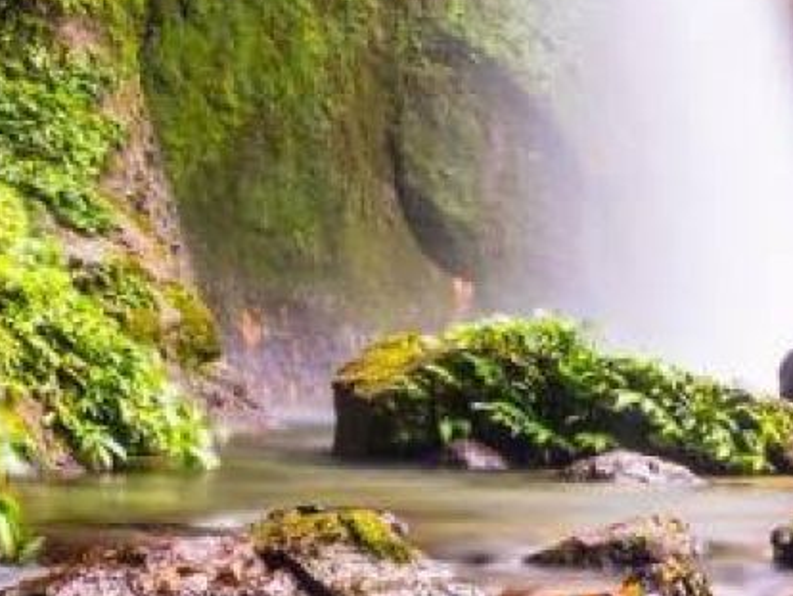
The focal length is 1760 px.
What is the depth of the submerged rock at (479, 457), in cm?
790.2
